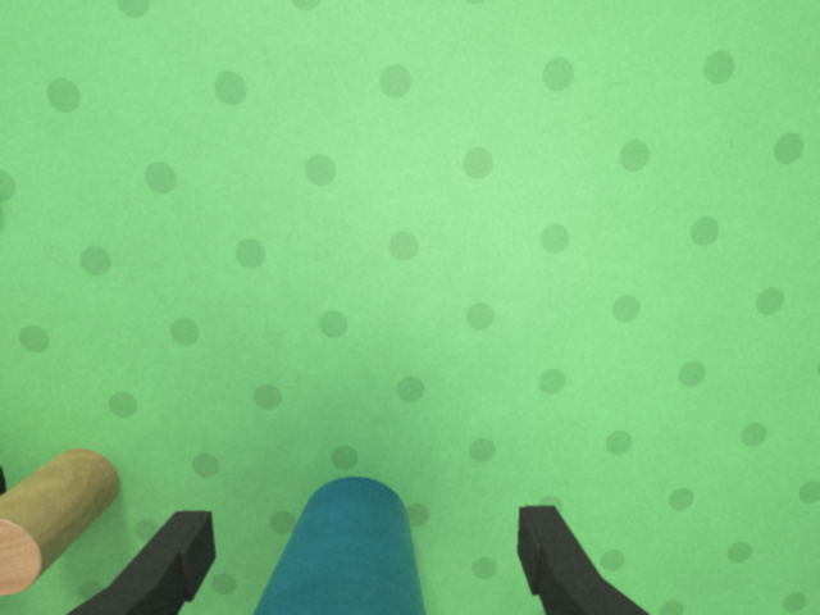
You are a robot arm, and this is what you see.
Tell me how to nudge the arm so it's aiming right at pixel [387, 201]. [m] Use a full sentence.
Centering the claw on pixel [387, 201] means moving it 0.004 meters to the right and 0.086 meters up.
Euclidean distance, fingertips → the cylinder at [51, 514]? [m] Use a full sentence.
Right now, the cylinder at [51, 514] is 0.129 meters from the gripper tips.
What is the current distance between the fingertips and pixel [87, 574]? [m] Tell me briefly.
Distance from the fingertips to pixel [87, 574]: 0.180 meters.
